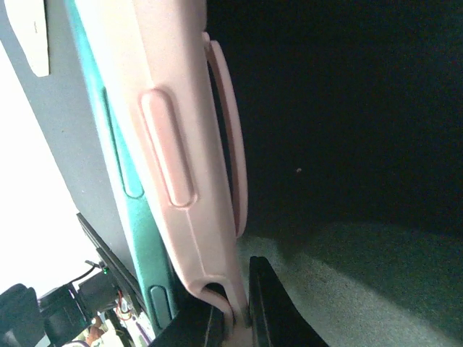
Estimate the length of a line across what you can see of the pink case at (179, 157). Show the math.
Actual size ≈ 2.3 cm
Endpoints: (138, 172), (242, 136)
Size in the image = √((242 − 138)² + (172 − 136)²) = 110 px
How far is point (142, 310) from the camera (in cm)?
45.5
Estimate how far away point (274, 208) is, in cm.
9.9
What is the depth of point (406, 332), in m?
0.077
